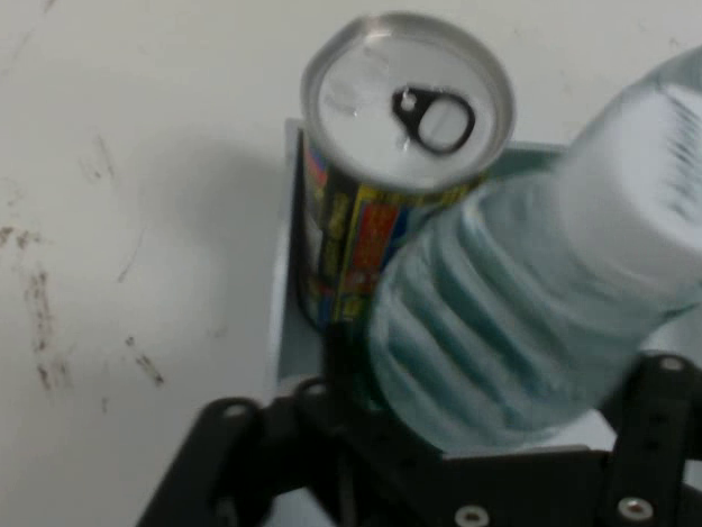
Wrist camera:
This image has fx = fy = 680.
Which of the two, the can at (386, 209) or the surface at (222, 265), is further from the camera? The surface at (222, 265), it's more distant.
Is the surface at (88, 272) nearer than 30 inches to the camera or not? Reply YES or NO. YES.
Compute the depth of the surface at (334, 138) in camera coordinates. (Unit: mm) I'd say 156 millimeters.
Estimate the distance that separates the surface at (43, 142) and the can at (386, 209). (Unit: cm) My estimate is 21.1 centimeters.
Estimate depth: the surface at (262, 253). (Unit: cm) It's 29.9 centimeters away.
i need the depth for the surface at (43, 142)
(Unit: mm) The depth is 310 millimeters.
